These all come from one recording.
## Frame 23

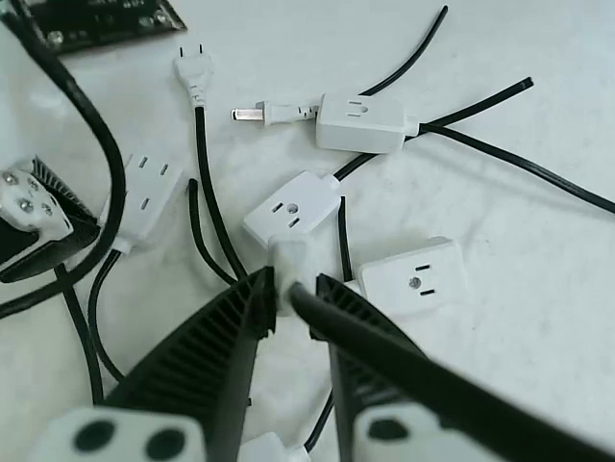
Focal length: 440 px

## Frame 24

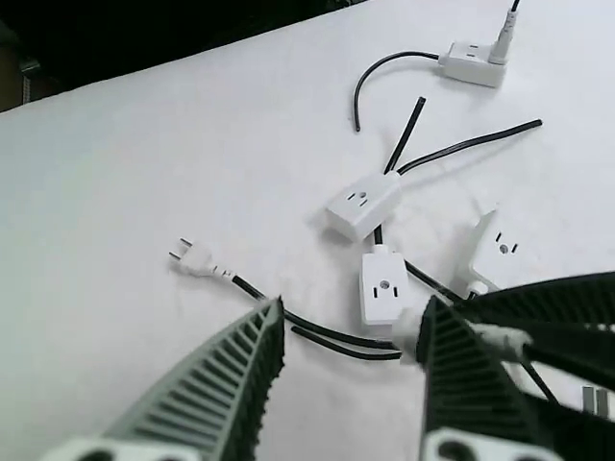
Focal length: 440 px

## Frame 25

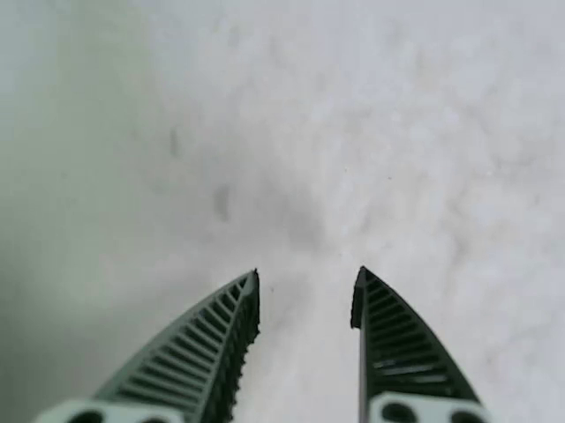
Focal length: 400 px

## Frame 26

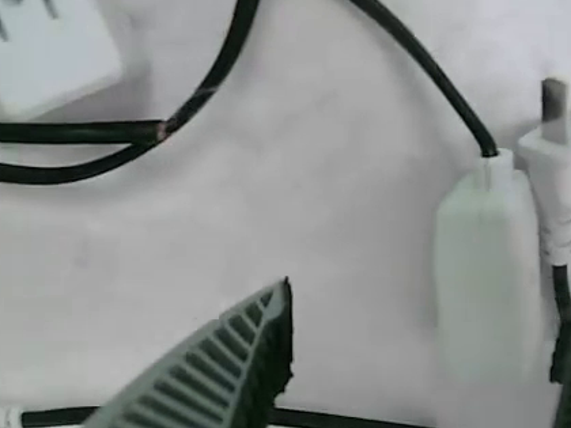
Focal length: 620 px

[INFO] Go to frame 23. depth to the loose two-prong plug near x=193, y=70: 290mm
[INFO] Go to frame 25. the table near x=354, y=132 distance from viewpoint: 125mm
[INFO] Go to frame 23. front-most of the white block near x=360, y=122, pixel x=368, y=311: Pixel x=368, y=311
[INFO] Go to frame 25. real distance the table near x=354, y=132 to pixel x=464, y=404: 80mm
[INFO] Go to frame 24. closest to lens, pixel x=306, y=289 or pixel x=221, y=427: Pixel x=221, y=427
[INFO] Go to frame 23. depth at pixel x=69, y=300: 226mm
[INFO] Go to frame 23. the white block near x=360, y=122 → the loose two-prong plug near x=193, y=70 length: 124mm
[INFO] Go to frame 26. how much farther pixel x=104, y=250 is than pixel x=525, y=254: 24mm
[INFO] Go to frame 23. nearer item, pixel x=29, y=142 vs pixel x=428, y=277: Pixel x=428, y=277
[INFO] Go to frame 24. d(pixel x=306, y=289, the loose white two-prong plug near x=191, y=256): 73mm
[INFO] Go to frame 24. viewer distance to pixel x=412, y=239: 263mm
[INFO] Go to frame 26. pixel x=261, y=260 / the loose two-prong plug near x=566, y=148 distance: 79mm
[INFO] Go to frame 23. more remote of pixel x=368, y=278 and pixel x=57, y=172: Pixel x=57, y=172
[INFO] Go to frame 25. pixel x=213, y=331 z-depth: 97mm
